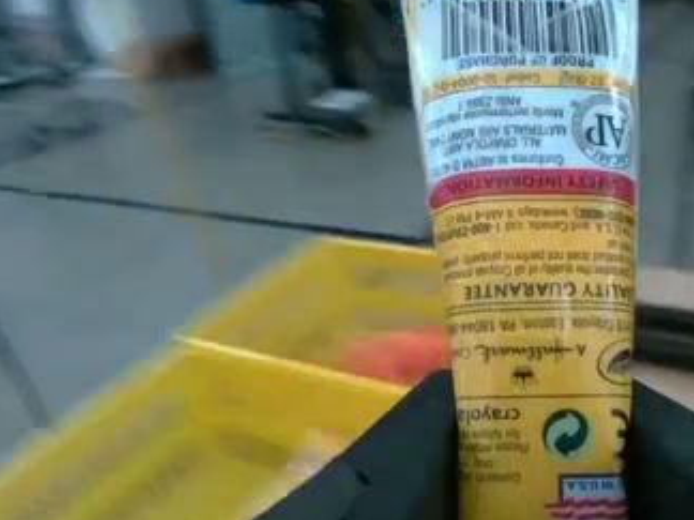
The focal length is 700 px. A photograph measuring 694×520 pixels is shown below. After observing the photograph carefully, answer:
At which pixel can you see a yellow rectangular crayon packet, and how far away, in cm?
(527, 223), 8.5 cm

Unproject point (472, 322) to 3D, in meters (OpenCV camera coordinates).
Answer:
(0.016, 0.008, 0.086)

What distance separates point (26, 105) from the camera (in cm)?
525.3

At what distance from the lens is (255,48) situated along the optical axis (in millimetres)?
5628

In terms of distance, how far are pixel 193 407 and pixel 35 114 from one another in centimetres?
546.6

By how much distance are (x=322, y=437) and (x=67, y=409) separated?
7.027ft

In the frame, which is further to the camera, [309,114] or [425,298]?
[309,114]

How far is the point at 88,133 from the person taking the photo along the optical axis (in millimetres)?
5445

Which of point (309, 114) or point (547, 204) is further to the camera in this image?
point (309, 114)

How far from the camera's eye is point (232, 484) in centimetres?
31.5

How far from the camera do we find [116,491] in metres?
0.29

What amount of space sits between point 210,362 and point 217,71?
6061 mm

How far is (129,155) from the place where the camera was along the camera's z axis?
4736mm

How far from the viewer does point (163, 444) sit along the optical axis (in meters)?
0.30

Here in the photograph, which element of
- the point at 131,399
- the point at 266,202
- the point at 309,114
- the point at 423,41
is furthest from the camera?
the point at 309,114

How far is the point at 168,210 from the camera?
369.9 centimetres

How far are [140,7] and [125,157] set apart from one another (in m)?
1.65

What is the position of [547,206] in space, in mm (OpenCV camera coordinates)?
(25, -7, 84)
